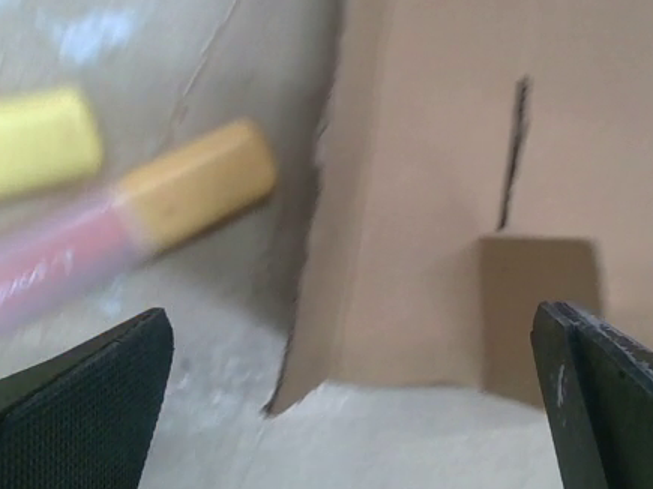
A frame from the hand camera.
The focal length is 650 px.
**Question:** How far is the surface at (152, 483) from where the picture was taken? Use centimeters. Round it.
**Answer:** Roughly 21cm.

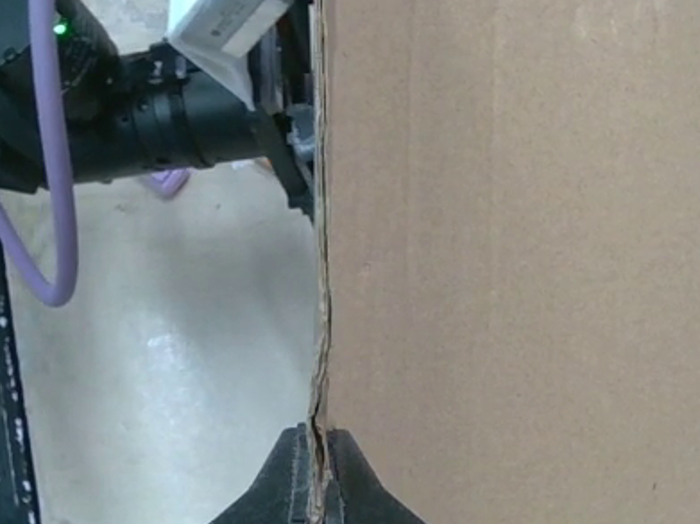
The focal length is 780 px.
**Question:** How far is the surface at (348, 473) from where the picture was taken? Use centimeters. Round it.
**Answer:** Roughly 11cm.

